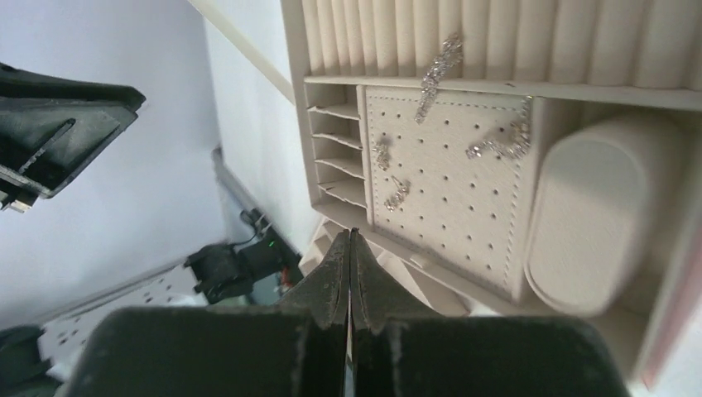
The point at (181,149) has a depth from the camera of 0.750 m.
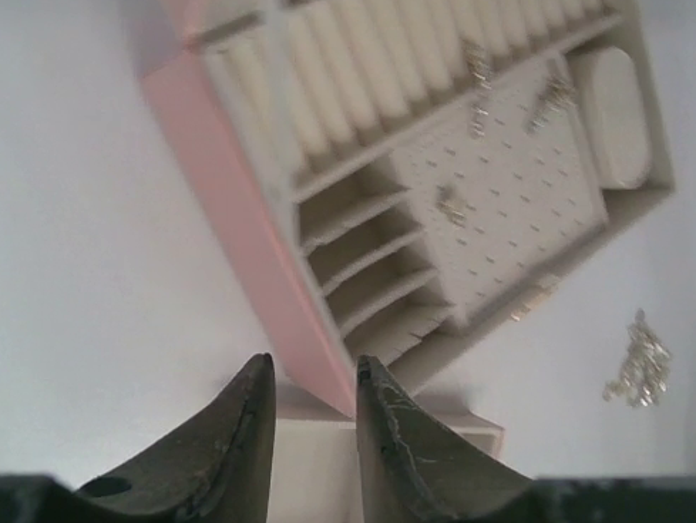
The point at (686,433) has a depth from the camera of 0.539 m.
